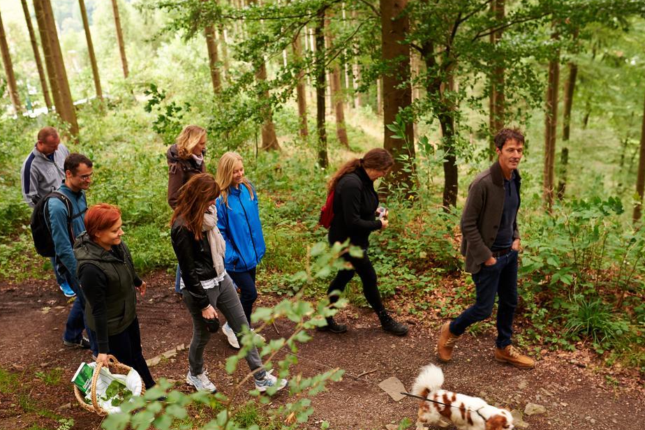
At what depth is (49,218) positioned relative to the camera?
426 cm

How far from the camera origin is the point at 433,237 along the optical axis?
6493 millimetres

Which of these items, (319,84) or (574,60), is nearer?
(319,84)

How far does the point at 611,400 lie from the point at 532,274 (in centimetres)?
174

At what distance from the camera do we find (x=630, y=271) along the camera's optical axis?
553 centimetres

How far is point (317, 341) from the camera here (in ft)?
17.0

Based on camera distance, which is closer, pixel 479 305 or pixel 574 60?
pixel 479 305

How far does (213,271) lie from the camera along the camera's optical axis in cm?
380

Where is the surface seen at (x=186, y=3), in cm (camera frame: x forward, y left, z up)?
(805, 246, 382)

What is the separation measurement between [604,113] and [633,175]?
12.7ft

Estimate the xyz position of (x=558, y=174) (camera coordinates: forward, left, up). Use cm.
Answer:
(1620, -853, 145)

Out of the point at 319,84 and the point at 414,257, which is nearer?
the point at 414,257

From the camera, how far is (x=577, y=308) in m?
4.94

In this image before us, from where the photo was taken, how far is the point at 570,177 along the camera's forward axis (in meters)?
17.1

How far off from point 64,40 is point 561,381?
261 feet

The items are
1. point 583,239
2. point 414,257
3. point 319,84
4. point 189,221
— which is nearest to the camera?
point 189,221

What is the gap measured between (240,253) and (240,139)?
582 centimetres

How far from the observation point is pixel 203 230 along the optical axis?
3.72 meters

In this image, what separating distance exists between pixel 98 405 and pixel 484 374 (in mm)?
3475

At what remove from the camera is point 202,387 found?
13.7 feet

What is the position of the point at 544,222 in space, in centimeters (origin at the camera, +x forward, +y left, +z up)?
(549, -271, -9)

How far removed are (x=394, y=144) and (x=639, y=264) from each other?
12.6ft

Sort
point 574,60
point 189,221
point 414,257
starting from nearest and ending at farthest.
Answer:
point 189,221 < point 414,257 < point 574,60
